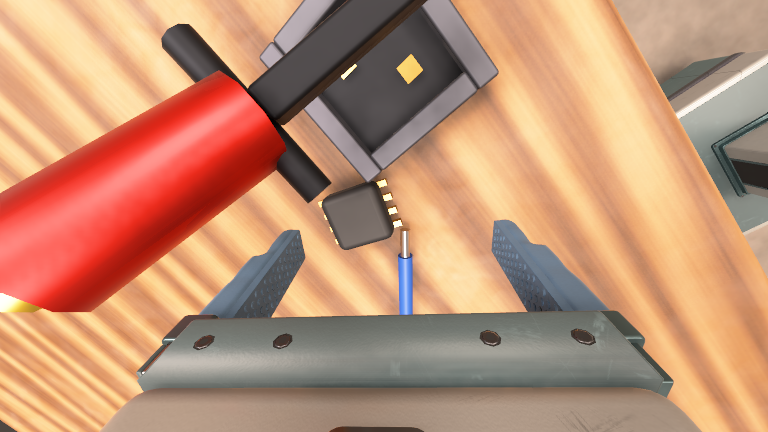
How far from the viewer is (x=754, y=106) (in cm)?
69.1

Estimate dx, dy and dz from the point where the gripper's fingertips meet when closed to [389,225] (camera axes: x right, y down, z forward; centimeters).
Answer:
(-0.1, -0.5, 11.1)

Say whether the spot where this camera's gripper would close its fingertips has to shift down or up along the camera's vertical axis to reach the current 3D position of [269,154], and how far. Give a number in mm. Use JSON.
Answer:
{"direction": "up", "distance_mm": 43}

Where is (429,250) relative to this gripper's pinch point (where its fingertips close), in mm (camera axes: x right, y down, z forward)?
(43, 23, 138)

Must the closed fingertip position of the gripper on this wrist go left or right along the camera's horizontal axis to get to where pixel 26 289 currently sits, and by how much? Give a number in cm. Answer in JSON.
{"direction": "left", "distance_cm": 12.6}

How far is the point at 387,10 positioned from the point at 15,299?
0.190m

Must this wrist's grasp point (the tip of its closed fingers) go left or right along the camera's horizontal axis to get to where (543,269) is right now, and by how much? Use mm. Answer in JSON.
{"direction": "right", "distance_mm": 56}

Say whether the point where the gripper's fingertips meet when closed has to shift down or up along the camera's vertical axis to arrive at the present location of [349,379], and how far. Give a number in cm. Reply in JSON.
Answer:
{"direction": "down", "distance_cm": 2.0}

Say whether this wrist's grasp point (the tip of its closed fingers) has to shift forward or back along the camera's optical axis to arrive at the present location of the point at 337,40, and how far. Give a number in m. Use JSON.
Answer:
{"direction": "back", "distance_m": 0.029}

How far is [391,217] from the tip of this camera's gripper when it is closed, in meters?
0.132

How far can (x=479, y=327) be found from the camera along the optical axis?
6.9cm

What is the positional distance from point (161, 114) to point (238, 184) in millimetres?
39

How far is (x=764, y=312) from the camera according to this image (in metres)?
0.275

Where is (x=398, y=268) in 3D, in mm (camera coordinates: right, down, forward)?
(16, 57, 302)

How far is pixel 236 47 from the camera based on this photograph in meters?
0.256

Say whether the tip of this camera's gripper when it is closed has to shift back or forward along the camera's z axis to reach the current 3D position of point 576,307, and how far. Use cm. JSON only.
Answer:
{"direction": "back", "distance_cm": 7.4}

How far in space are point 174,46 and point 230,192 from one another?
0.238 ft

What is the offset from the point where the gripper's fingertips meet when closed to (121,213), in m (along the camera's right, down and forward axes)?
(-0.103, -0.015, -0.061)

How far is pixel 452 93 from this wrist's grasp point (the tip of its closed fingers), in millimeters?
135

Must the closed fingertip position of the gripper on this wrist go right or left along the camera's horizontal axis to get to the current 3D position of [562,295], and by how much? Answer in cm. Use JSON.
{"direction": "right", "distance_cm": 5.4}
